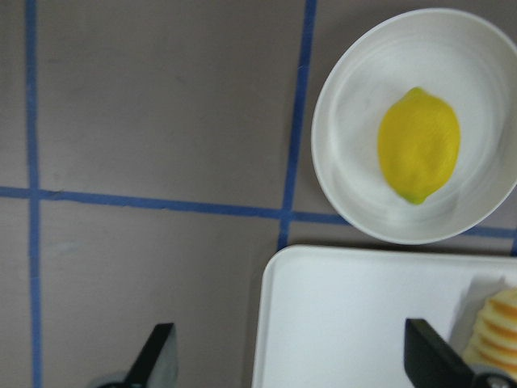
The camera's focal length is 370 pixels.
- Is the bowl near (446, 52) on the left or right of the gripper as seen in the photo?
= right
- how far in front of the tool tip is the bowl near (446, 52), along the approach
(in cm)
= 18.1
